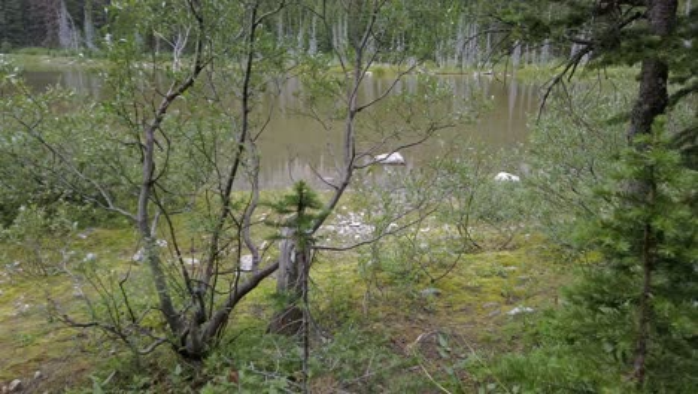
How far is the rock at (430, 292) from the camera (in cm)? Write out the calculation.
Endpoints: (419, 292), (441, 292)
Real size ~ 20.3 cm
Apparent size = 441 - 419 = 22 px
Focal length ~ 530 px
Distance = focal length * real size / apparent size = 530 * 20.3 / 22 = 489.0 cm
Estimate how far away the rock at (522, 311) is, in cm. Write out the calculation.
Endpoints: (506, 313), (533, 308)
Real size ~ 22.4 cm
Apparent size = sqrt((533 - 506)**2 + (313 - 308)**2) = 27 px
Distance = focal length * real size / apparent size = 530 * 22.4 / 27 = 439.7 cm
